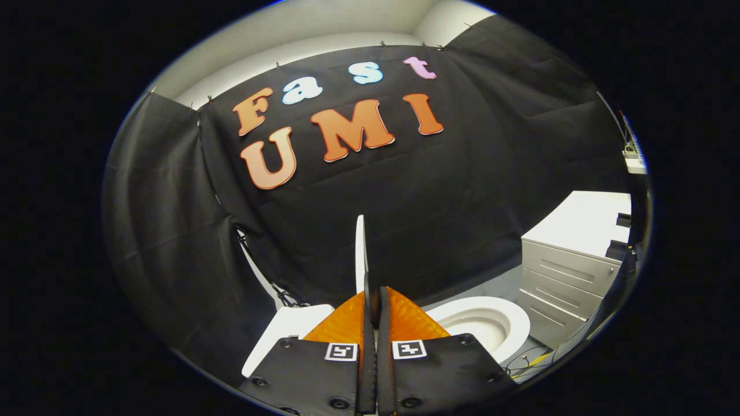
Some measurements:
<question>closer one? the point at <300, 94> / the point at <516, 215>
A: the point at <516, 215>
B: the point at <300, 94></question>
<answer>B</answer>
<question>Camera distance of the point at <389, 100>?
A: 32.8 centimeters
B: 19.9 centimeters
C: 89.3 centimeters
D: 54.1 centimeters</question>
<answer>C</answer>
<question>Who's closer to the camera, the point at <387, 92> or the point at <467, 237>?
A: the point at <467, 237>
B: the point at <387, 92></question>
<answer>B</answer>
